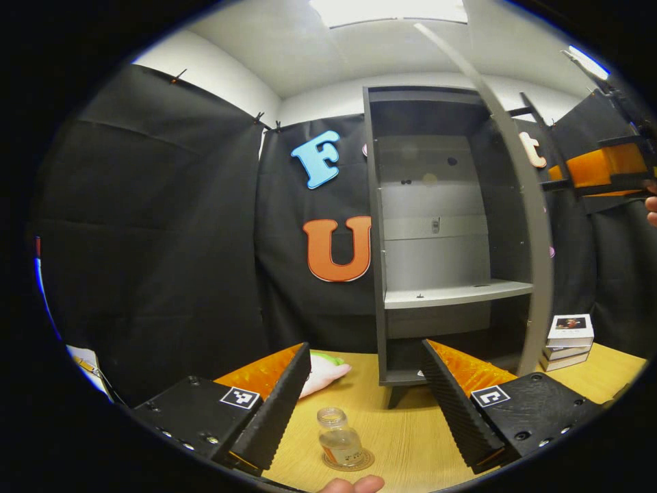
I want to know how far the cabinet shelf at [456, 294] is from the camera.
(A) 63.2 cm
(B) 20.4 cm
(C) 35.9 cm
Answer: C
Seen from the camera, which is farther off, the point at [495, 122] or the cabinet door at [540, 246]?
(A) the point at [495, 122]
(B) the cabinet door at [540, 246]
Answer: A
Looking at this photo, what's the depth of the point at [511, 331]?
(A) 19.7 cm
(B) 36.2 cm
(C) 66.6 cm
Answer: B
